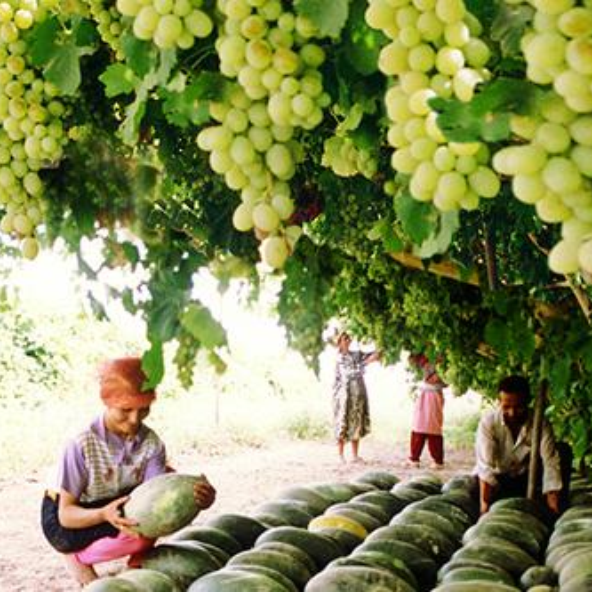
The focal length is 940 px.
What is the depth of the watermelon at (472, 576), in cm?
322.3
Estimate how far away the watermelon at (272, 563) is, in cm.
334.4
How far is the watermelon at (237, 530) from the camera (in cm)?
401.6
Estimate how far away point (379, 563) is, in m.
3.360
